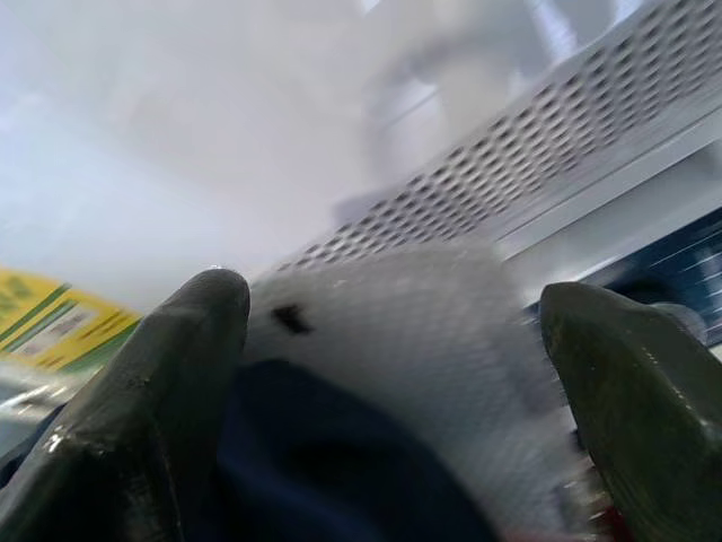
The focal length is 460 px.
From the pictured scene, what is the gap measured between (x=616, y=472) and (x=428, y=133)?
0.113m

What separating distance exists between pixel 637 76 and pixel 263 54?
12.4 cm

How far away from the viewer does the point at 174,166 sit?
15.0 cm

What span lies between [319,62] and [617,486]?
0.121 metres

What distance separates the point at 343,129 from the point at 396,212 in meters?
0.043

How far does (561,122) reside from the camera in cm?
16.4

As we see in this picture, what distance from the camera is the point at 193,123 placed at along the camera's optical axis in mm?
140

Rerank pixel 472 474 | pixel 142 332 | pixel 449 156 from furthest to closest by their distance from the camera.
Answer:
pixel 472 474 > pixel 449 156 > pixel 142 332

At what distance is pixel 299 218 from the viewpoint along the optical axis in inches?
6.81

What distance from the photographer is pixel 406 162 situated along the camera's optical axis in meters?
0.162

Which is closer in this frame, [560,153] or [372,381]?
[560,153]

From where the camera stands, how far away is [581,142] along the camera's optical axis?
181 millimetres

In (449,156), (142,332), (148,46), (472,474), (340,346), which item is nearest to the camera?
(142,332)

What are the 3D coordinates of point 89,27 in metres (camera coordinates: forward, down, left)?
(0.123, -0.064, 0.073)

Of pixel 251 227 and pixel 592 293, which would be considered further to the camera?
pixel 251 227

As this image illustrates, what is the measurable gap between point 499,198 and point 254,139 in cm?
10.2

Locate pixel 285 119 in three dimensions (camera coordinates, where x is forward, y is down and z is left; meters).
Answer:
(0.142, -0.045, 0.024)

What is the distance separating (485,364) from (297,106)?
6.28 inches

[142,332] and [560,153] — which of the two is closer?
[142,332]

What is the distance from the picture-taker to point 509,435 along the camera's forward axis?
0.278m

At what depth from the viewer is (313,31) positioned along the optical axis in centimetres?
12.4

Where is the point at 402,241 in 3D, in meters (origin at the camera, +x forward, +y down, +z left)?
(0.188, -0.010, -0.016)

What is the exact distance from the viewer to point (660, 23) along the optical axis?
142 mm
